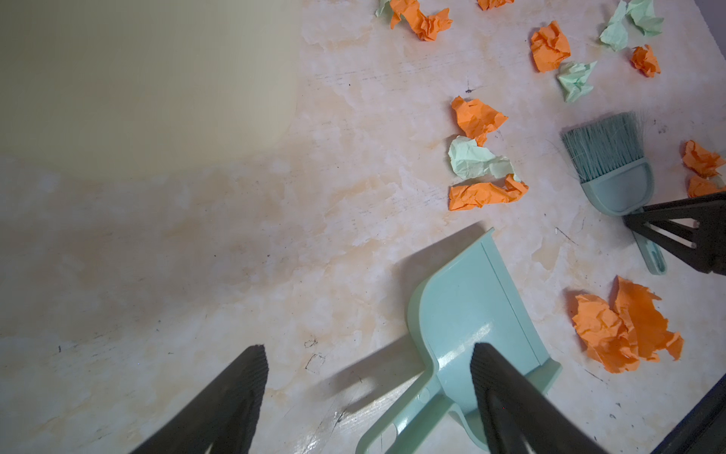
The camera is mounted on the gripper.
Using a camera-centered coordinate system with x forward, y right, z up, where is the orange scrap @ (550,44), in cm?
(32.8, 23.9, 20.7)
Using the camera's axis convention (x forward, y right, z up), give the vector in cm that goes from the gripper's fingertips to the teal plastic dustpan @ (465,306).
(15.0, 9.6, -3.0)
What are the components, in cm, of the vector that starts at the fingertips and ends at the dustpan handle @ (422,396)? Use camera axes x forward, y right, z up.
(9.4, 4.2, -7.4)
